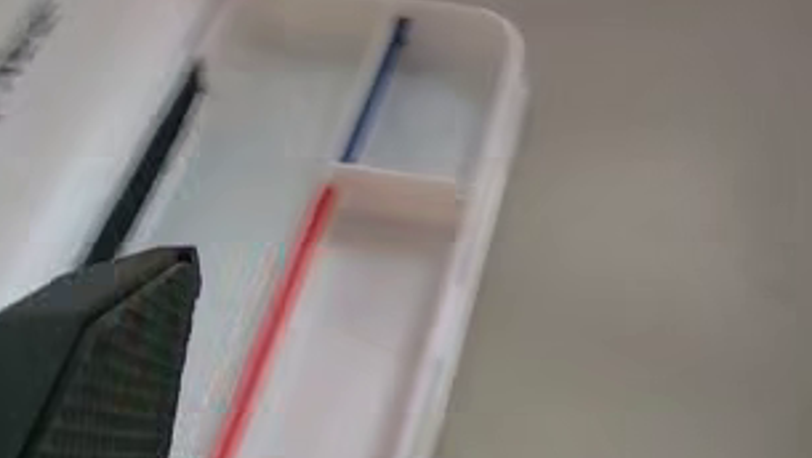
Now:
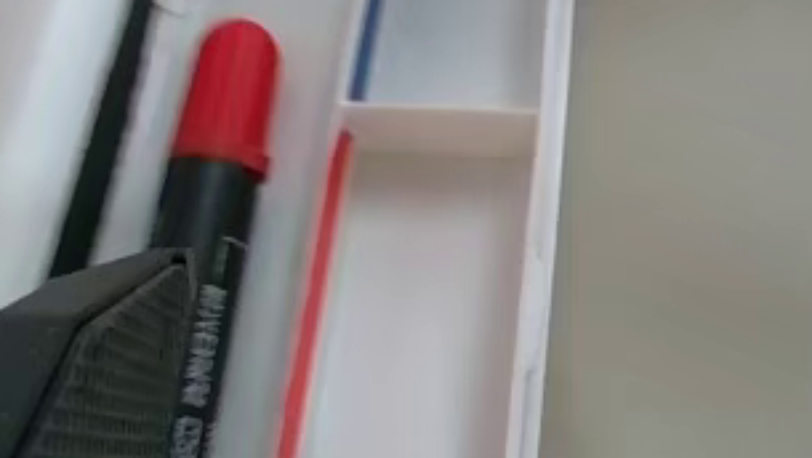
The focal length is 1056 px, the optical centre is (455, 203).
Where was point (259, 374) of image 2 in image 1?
[231, 349]
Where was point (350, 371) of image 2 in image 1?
[301, 356]
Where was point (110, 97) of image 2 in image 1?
[156, 142]
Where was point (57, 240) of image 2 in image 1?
[94, 236]
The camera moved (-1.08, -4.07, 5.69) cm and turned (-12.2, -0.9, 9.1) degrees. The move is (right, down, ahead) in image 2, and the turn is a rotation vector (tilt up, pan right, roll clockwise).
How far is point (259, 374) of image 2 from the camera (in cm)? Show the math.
Match in image 1: (231, 349)
Lens distortion: small
Without the rotation = (231, 349) rotated by (12.2, 0.9, -9.1) degrees = (258, 156)
Shift in y = 156 - 374 = -218 px
Pixels from centre = 156 - 203 = -47 px
Depth = (focal length * move down - pixels from centre * move ahead) / shift = (1056 * (-4.07) - (-47) * 5.69) / (-218) = (-4297.92 - (-267.43)) / (-218) = -4030.49 / (-218) = 18.5 cm
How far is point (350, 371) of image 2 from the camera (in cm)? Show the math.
Match in image 1: (301, 356)
Lens distortion: small
Without the rotation = (301, 356) rotated by (12.2, 0.9, -9.1) degrees = (327, 152)
Shift in y = 152 - 371 = -219 px
Pixels from centre = 152 - 203 = -51 px
Depth = (focal length * move down - pixels from centre * move ahead) / shift = (1056 * (-4.07) - (-51) * 5.69) / (-219) = (-4297.92 - (-290.19)) / (-219) = -4007.73 / (-219) = 18.3 cm
